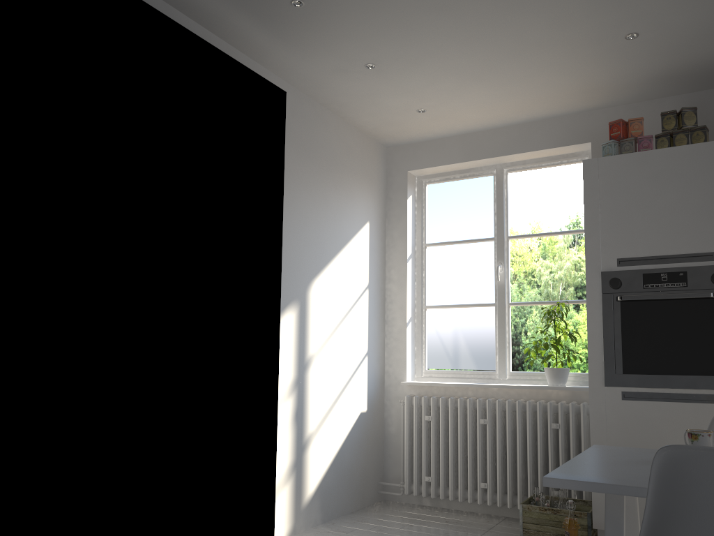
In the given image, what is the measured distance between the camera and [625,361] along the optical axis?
3213 mm

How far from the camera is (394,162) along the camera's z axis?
15.2ft

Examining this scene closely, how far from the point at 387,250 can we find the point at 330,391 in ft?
4.07

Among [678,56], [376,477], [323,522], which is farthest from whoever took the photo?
[376,477]

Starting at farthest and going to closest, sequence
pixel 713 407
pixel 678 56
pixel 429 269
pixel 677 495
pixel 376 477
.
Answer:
1. pixel 429 269
2. pixel 376 477
3. pixel 678 56
4. pixel 713 407
5. pixel 677 495

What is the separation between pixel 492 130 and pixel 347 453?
2.39 meters

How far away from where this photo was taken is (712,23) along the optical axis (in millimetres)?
2913

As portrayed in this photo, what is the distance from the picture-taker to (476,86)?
11.9 ft

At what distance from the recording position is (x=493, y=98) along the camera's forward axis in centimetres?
378

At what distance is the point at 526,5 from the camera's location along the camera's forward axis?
9.16 ft

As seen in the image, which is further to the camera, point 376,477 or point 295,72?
point 376,477

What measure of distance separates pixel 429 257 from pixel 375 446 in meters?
1.42

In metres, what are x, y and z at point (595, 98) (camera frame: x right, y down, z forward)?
(1.45, -1.18, 3.75)

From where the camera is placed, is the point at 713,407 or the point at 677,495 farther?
the point at 713,407

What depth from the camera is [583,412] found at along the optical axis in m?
3.63

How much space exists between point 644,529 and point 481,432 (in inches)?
99.1

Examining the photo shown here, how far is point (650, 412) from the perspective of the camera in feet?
10.3

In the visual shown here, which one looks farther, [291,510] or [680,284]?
[291,510]

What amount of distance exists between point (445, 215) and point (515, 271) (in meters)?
7.74

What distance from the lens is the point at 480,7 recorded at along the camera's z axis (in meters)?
2.81

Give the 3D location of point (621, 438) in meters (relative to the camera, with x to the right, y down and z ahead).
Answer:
(1.36, 0.75, 3.18)

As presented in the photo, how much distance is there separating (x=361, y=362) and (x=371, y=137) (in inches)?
63.5

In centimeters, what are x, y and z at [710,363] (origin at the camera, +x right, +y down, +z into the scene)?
(173, 35, 302)
